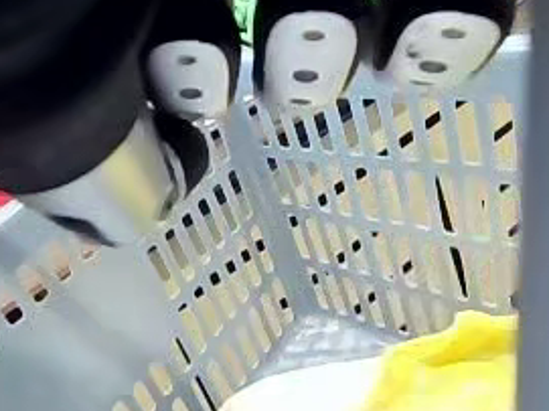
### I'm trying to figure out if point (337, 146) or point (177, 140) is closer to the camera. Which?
point (177, 140)

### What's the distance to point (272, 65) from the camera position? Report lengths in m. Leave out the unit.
0.098

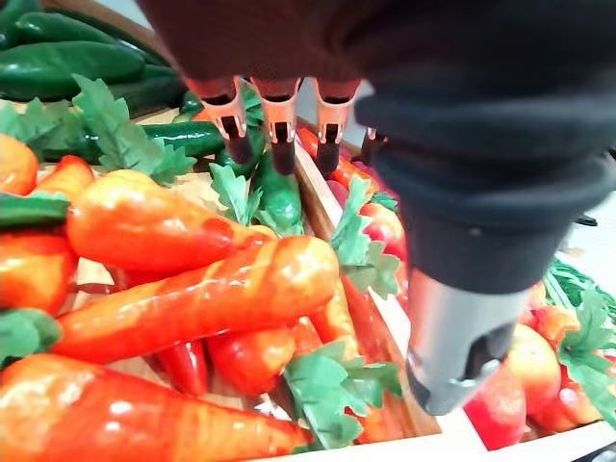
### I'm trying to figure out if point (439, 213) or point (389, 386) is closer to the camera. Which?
point (439, 213)

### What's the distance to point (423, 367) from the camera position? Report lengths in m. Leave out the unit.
0.084

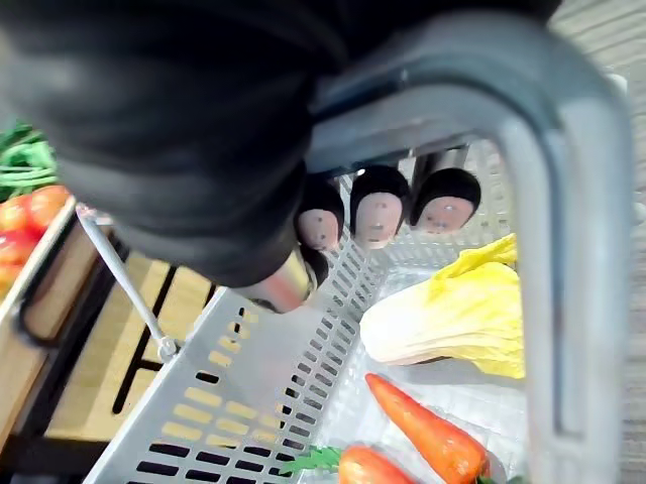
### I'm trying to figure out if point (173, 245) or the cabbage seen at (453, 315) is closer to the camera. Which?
point (173, 245)

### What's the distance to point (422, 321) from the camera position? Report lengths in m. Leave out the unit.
0.262

